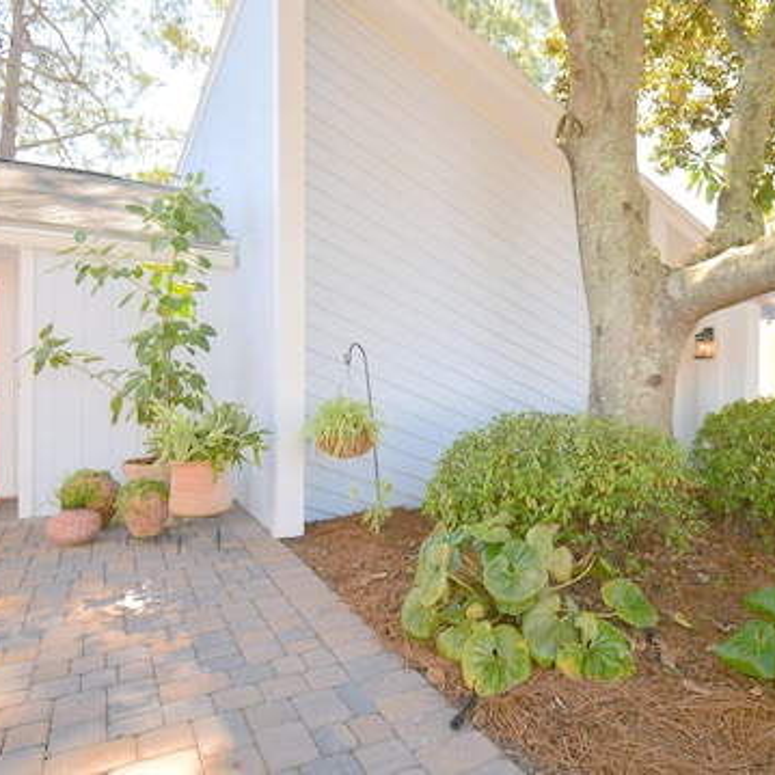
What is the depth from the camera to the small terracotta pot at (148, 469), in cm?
478.9
